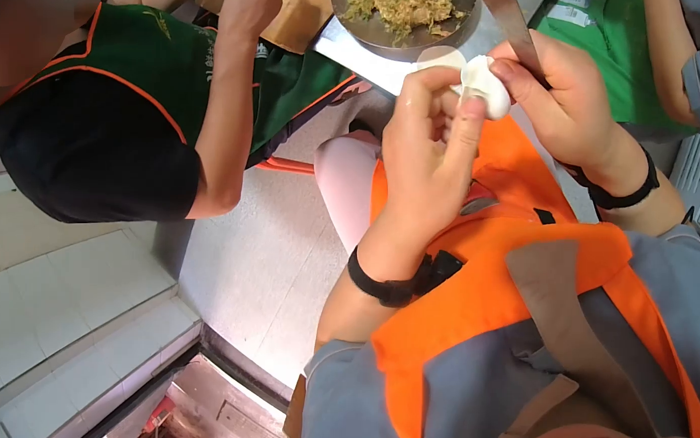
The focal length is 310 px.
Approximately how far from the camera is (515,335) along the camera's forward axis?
20.3 centimetres

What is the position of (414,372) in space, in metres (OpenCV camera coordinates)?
(0.044, 0.114, 0.205)

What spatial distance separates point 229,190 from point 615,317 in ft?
1.547

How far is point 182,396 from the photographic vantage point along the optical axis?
5.893ft

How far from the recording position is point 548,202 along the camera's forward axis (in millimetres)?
434

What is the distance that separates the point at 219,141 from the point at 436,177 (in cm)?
30.3

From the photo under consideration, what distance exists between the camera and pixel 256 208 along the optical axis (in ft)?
4.288

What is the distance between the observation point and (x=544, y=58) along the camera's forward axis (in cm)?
14.0

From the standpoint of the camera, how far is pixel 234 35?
34.0 cm

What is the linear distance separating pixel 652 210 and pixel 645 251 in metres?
0.085

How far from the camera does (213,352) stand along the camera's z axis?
1528mm

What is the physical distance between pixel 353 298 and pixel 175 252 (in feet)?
4.629

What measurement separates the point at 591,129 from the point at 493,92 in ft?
0.235

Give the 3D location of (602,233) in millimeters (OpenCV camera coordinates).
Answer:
(210, 14, 196)

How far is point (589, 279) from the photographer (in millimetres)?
188

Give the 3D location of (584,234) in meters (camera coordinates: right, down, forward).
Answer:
(0.204, 0.015, 0.213)

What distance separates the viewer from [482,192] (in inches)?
18.77
